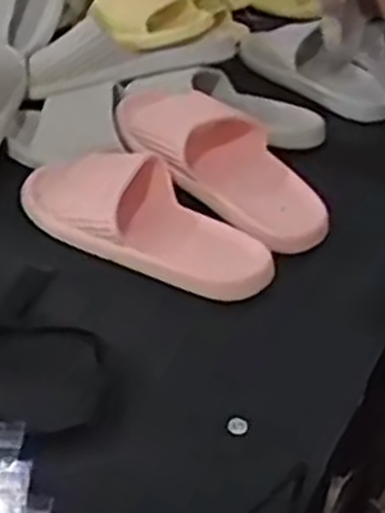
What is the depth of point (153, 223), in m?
0.734
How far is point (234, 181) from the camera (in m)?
0.797
